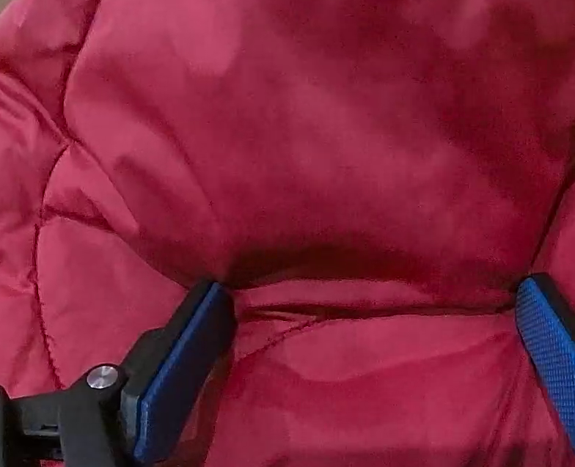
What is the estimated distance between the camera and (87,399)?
7.5 centimetres

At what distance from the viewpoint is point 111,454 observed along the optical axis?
0.207 feet

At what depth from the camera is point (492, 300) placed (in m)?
0.109

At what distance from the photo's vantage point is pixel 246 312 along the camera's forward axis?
12.5 cm
